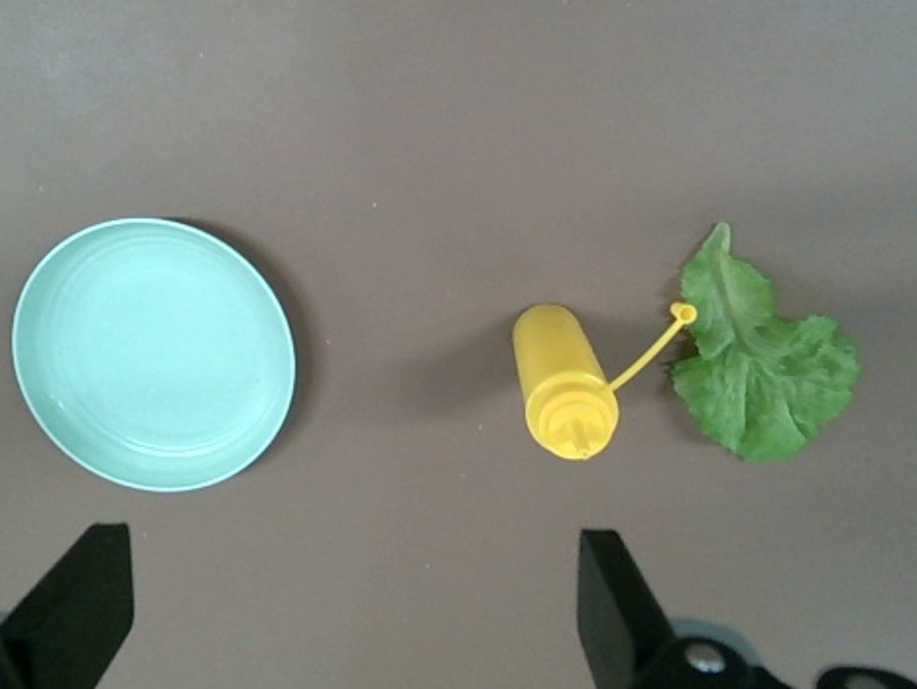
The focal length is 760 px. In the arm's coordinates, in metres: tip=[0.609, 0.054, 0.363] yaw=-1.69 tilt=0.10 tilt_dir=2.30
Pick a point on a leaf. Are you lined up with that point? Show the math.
Leaf: at (768, 378)
Where the gripper would land: (425, 255)
Gap right in the image ~ 0.233 m
Gap up in the image ~ -0.085 m
Image right, in the arm's axes = (cos(yaw), sin(yaw)) = (cos(-1.69), sin(-1.69)) = (-0.119, -0.993)
Image up, in the arm's axes = (-sin(yaw), cos(yaw)) = (0.993, -0.119)
Move = gap right * image right + gap up * image up = 0.233 * (-0.119, -0.993) + (-0.085) * (0.993, -0.119) = (-0.112, -0.221) m
Target = tip + move = (0.609, 0.054) + (-0.112, -0.221) = (0.497, -0.167) m
Length of the move = sqrt((-0.112)**2 + (-0.221)**2) = 0.248 m
Lined up (within 0.02 m)? 0.248 >= 0.02, so no
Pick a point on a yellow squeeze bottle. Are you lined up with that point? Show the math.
Yellow squeeze bottle: at (571, 398)
Where the gripper would land: (425, 255)
Gap right in the image ~ 0.078 m
Gap up in the image ~ -0.048 m
Image right, in the arm's axes = (cos(yaw), sin(yaw)) = (cos(-1.69), sin(-1.69)) = (-0.119, -0.993)
Image up, in the arm's axes = (-sin(yaw), cos(yaw)) = (0.993, -0.119)
Move = gap right * image right + gap up * image up = 0.078 * (-0.119, -0.993) + (-0.048) * (0.993, -0.119) = (-0.057, -0.072) m
Target = tip + move = (0.609, 0.054) + (-0.057, -0.072) = (0.552, -0.018) m
Length of the move = sqrt((-0.057)**2 + (-0.072)**2) = 0.092 m
Lined up (within 0.02 m)? 0.092 >= 0.02, so no
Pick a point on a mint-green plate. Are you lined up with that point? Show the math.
Mint-green plate: at (152, 335)
Where the gripper would land: (425, 255)
Gap right in the image ~ -0.194 m
Gap up in the image ~ -0.056 m
Image right, in the arm's axes = (cos(yaw), sin(yaw)) = (cos(-1.69), sin(-1.69)) = (-0.119, -0.993)
Image up, in the arm's axes = (-sin(yaw), cos(yaw)) = (0.993, -0.119)
Move = gap right * image right + gap up * image up = -0.194 * (-0.119, -0.993) + (-0.056) * (0.993, -0.119) = (-0.033, 0.199) m
Target = tip + move = (0.609, 0.054) + (-0.033, 0.199) = (0.576, 0.253) m
Length of the move = sqrt((-0.033)**2 + 0.199**2) = 0.202 m
Lined up (within 0.02 m)? 0.202 >= 0.02, so no
